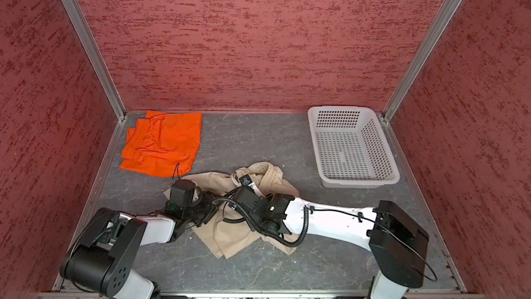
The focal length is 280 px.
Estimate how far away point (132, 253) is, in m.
0.486
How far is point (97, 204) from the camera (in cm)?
98.5
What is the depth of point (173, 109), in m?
1.271
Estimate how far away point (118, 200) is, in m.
0.966
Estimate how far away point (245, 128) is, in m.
1.188
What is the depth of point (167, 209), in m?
0.749
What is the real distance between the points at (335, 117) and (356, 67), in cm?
21.0
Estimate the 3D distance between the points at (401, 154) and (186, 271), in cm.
95.6
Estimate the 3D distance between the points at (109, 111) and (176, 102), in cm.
28.7
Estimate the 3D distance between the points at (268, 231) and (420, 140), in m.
0.802
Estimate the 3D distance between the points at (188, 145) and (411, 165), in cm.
89.8
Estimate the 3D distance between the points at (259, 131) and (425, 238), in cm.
75.5
